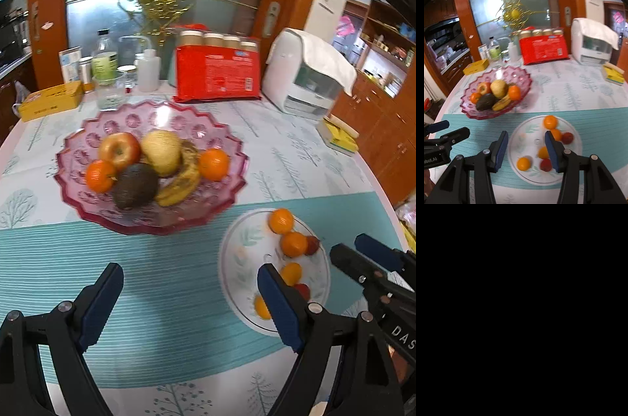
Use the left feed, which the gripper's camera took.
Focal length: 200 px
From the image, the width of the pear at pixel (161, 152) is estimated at 2.3 inches.
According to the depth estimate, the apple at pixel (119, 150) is 10.6 inches from the camera.
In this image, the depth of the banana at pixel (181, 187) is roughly 10.6 inches.
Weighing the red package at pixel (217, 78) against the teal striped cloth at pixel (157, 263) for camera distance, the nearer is the teal striped cloth.
